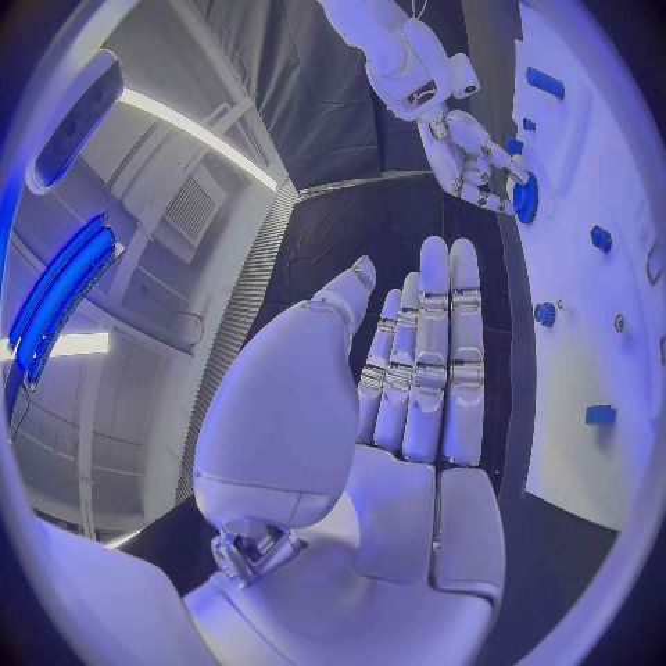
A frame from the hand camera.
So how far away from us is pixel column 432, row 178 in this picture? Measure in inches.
I'd say 35.1 in.
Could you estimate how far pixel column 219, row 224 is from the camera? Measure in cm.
I'd say 184.0 cm.
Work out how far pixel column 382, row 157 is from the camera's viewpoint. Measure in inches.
Maybe 41.0 in.
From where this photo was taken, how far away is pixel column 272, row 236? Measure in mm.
Roughly 1401 mm from the viewpoint.
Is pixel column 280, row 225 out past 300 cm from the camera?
No.
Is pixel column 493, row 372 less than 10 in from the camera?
No.
